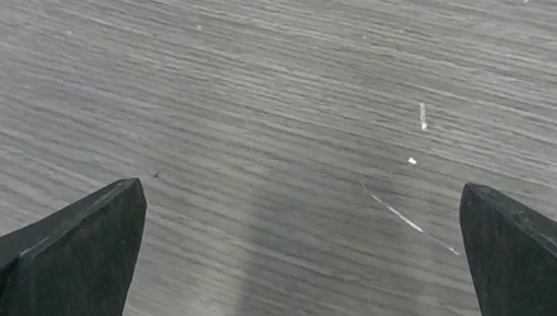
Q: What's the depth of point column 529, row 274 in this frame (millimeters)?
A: About 106 mm
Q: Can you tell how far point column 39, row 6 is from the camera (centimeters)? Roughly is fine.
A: About 25 cm
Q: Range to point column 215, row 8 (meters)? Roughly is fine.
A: About 0.23 m
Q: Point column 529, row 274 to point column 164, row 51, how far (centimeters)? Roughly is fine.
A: About 17 cm
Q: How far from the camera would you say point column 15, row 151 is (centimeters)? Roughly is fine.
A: About 23 cm
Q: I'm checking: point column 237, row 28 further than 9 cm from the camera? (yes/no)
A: Yes
